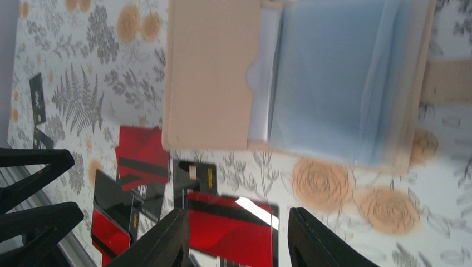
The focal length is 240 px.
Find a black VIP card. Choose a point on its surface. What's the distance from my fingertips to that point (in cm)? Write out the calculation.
Where the fingertips would meet: pixel (241, 220), depth ≈ 9.5 cm
Black VIP card: pixel (37, 80), depth ≈ 40.8 cm
Forward = object depth - fingertip depth = 40.8 - 9.5 = 31.3 cm
Right of the fingertips ≈ -34.7 cm
Down from the fingertips ≈ -12.8 cm
Distance = √(forward² + right² + down²) = √(31.3² + (-34.7)² + (-12.8)²) = 48.5 cm
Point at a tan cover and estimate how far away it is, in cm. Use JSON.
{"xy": [212, 53], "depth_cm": 15.2}
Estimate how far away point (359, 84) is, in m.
0.141
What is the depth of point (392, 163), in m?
0.136
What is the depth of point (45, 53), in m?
0.388
